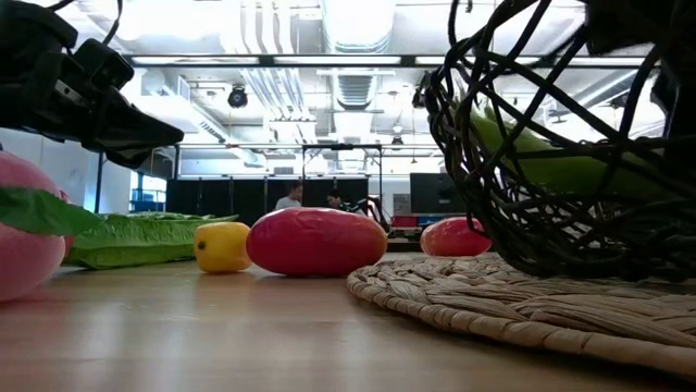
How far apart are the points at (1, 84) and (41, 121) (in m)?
0.10
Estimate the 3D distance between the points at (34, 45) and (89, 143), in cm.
11.3
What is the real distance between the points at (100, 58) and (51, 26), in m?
0.07
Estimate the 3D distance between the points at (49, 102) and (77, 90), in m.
0.05
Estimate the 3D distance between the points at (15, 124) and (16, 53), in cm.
7.3
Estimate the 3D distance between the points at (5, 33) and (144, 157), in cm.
17.8
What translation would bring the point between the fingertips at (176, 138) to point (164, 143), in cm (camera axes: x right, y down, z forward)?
-1.0, 0.6, -0.6
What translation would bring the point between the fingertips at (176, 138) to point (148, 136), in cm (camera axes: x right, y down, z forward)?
-2.4, 0.0, -1.3
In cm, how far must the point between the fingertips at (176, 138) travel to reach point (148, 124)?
3.0
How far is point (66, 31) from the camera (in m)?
0.40
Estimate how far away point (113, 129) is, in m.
0.38
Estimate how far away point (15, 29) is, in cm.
36.9
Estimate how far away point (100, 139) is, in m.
0.36
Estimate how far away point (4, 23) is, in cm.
37.0
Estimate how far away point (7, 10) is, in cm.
37.4
